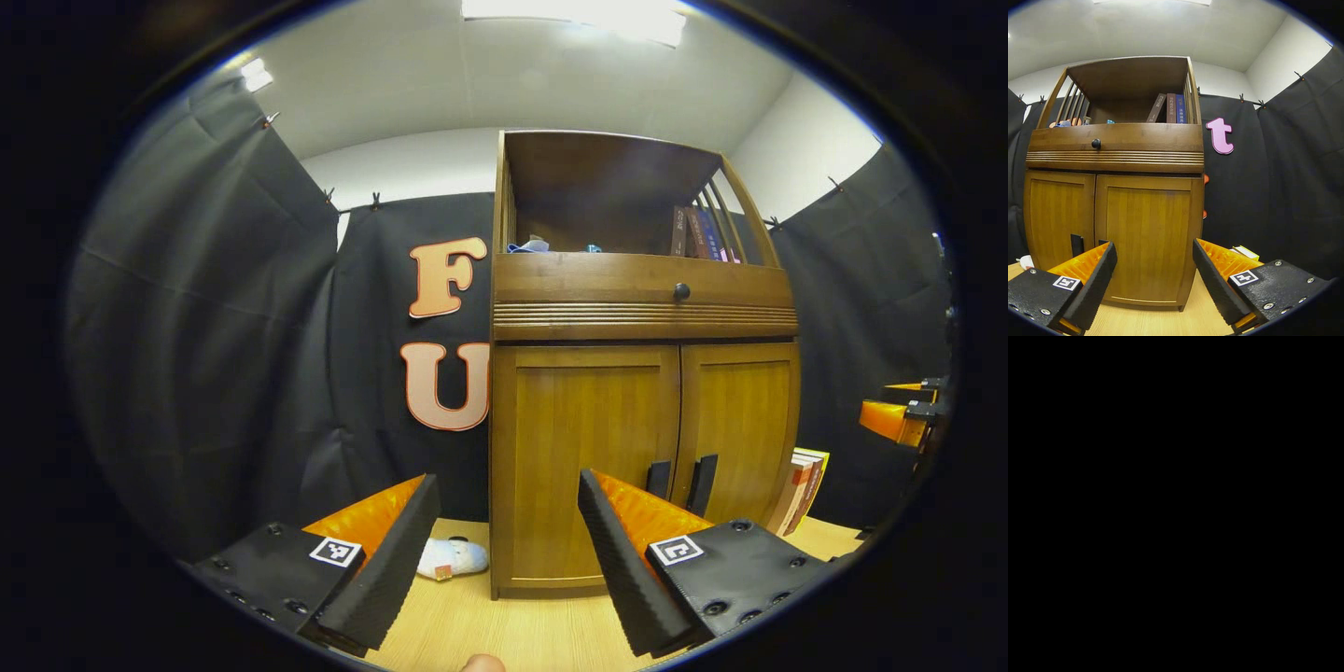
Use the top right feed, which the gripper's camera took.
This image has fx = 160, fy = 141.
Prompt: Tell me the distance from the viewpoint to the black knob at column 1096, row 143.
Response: Approx. 37.8cm

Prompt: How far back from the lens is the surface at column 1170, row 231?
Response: Approx. 38.3cm

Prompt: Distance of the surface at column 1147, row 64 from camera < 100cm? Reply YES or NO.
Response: YES

